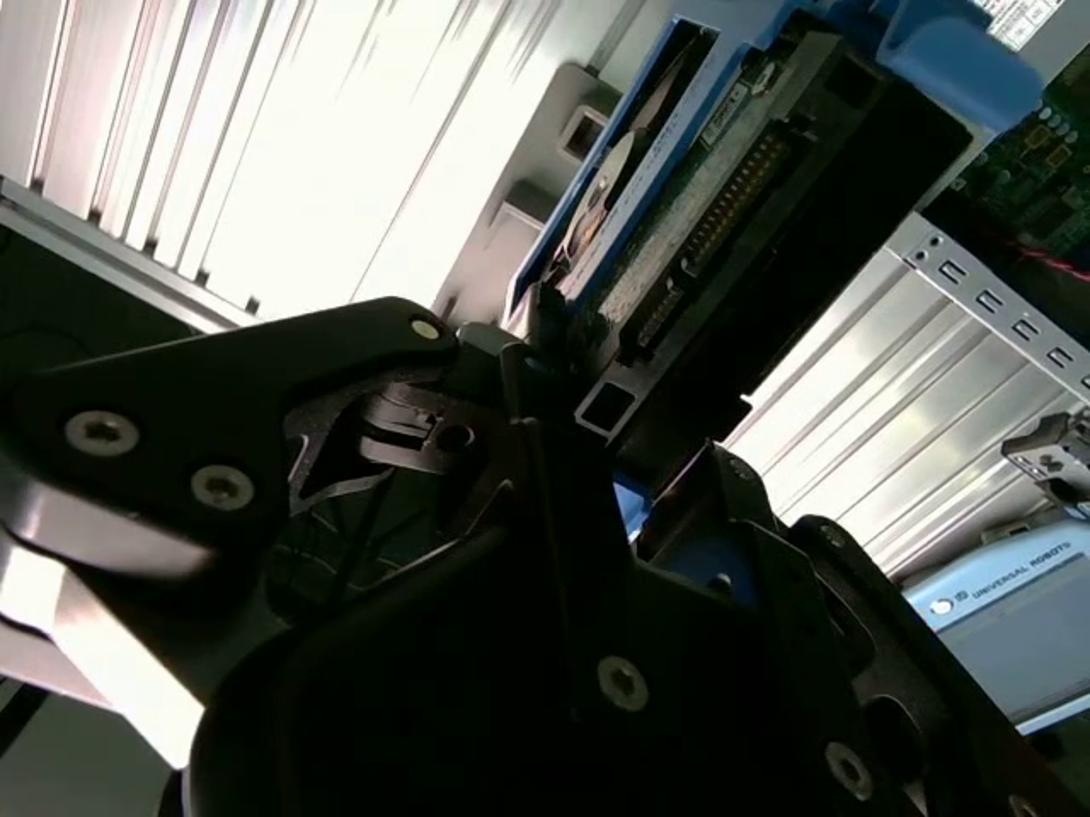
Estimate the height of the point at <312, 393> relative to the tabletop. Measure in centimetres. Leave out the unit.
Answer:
36.1
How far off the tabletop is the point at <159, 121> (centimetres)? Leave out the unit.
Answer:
0.0
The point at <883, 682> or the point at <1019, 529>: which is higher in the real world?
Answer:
point at <883, 682>
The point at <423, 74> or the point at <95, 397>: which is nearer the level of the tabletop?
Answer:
point at <423, 74>
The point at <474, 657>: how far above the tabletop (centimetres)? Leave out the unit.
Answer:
38.9
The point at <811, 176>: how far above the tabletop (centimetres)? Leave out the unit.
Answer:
32.6
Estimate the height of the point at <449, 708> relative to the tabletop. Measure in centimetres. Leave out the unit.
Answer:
39.6
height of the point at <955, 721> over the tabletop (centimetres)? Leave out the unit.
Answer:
37.4
